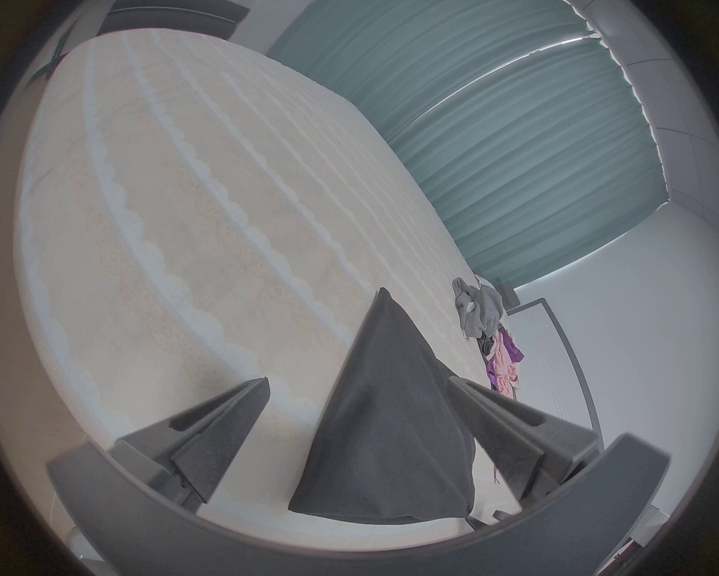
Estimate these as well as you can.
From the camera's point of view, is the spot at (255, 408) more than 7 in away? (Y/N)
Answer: N
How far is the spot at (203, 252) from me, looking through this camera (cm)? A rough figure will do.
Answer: 11 cm
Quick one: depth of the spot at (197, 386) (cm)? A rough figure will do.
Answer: 8 cm
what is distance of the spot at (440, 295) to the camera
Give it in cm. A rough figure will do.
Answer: 44 cm
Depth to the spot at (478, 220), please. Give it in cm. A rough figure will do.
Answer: 138 cm
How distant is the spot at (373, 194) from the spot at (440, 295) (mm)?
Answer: 276 mm
